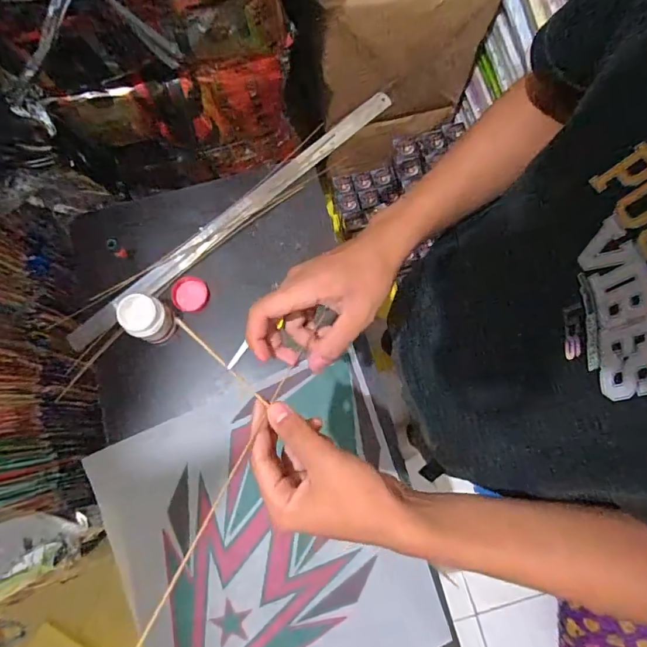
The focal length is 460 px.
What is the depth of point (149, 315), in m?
0.61
